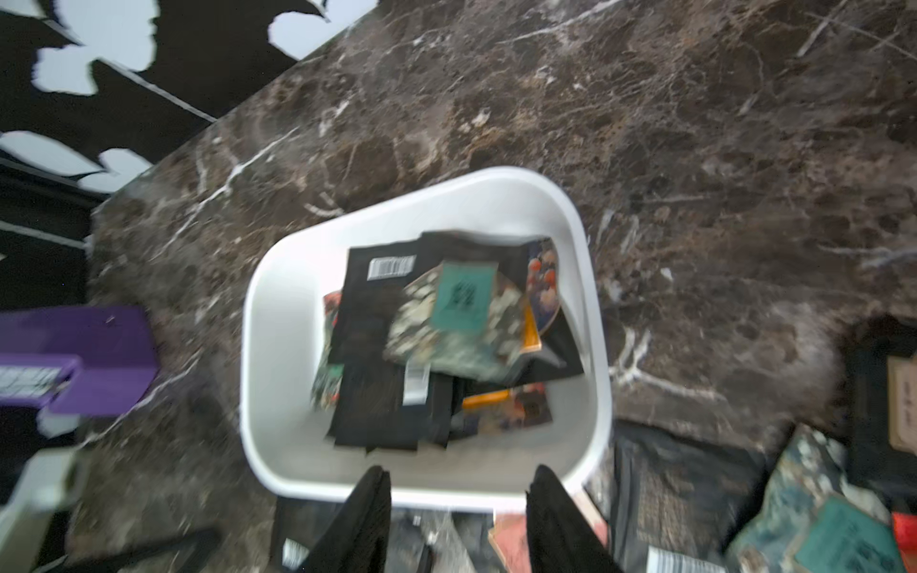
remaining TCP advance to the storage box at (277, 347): 14.8 cm
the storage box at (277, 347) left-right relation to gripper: left
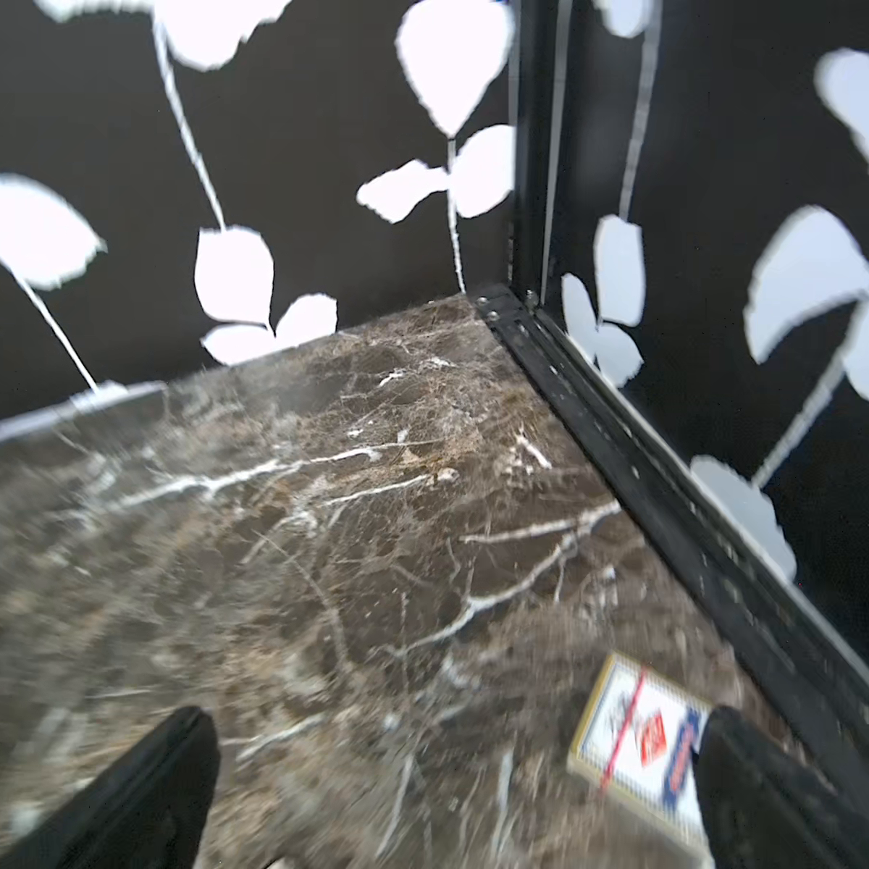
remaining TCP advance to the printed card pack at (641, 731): 9.7 cm
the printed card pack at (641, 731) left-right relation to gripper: right
